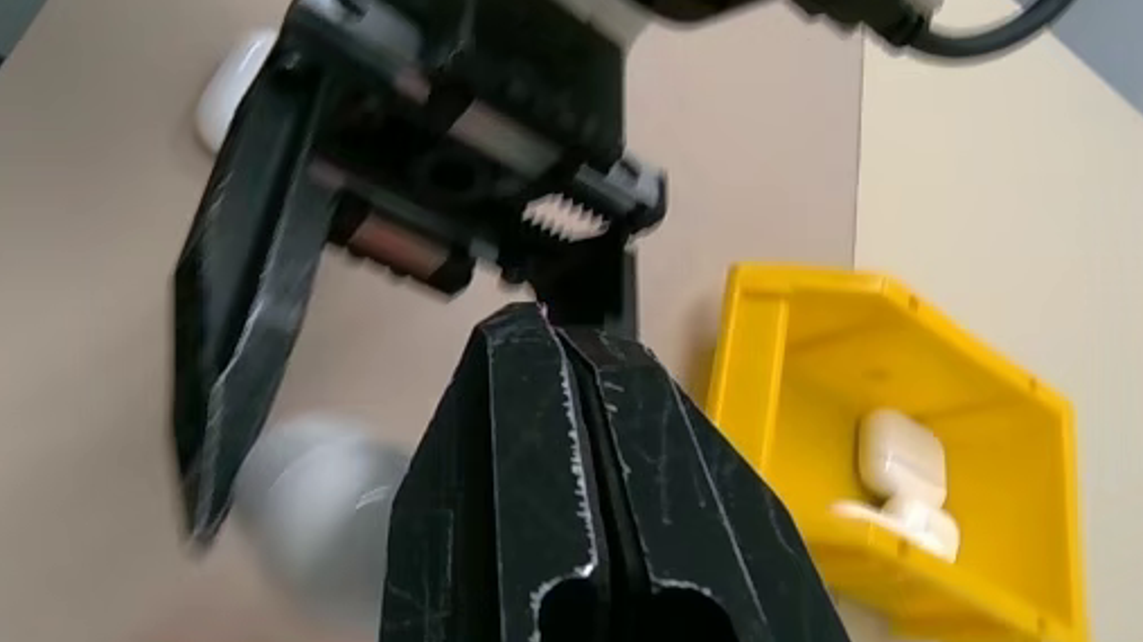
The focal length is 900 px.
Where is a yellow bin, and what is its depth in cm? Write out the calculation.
Location: (823, 348)
Edge pixels: (889, 618), (920, 300)
Size in the image = sqrt((920 - 889)^2 + (618 - 300)^2) = 320 px
Physical size: about 13.4 cm
Distance = focal length * physical size / size in the image = 900 * 13.4 / 320 = 37.7 cm
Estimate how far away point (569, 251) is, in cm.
17.6
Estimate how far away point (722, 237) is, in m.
0.417
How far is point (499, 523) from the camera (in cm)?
6.1
